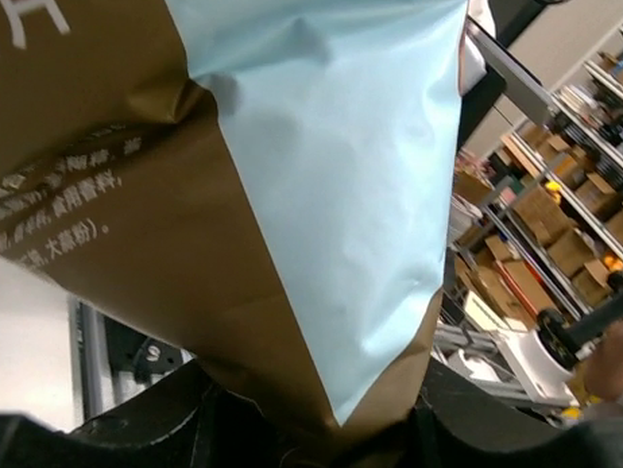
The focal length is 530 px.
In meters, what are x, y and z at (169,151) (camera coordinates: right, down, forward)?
(-0.021, -0.012, 0.079)

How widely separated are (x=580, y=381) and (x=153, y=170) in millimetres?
1047

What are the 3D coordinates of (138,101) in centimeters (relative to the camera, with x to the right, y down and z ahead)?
(-2.4, -1.9, 7.6)

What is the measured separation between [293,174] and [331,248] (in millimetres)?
13

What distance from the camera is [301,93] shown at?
0.266 feet

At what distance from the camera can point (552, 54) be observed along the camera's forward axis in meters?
3.720

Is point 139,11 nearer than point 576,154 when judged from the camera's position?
Yes

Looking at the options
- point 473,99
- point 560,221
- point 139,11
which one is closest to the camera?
point 139,11

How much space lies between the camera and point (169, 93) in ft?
0.251

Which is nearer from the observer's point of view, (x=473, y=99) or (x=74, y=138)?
(x=74, y=138)

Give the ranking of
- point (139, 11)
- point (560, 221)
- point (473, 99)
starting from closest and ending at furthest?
point (139, 11)
point (473, 99)
point (560, 221)

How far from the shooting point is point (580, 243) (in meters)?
3.161

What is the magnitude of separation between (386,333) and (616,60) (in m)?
4.097

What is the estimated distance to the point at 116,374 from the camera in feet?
1.490

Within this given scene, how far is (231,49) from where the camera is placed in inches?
3.05

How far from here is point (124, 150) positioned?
0.080 metres

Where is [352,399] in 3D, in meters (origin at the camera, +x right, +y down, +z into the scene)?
(0.007, 0.029, 0.090)

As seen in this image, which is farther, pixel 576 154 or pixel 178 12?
pixel 576 154

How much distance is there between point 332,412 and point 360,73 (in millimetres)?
57

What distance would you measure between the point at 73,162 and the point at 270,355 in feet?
0.144

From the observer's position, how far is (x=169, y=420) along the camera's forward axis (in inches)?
3.44

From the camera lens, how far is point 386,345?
9.0cm

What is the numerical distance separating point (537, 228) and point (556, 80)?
1151 millimetres
